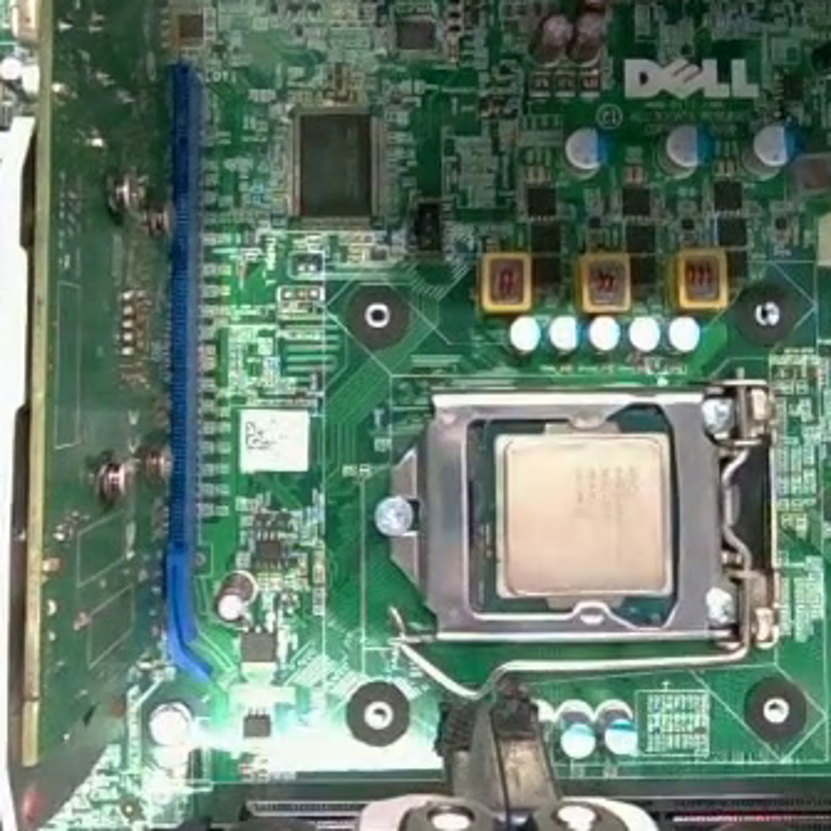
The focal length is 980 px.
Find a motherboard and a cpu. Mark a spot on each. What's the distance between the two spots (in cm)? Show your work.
Motherboard: pixel (432, 33), depth ≈ 19.1 cm
Cpu: pixel (589, 524), depth ≈ 18.1 cm
Gap in the image plane ≈ 9.8 cm
Depth gap = 19.1 − 18.1 = 1.0 cm
Distance = √(gap in the image plane² + depth gap²) = √(9.8² + 1.0²) = 9.9 cm
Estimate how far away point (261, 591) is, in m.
0.18
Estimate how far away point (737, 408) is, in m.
0.19
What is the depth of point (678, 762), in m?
0.18
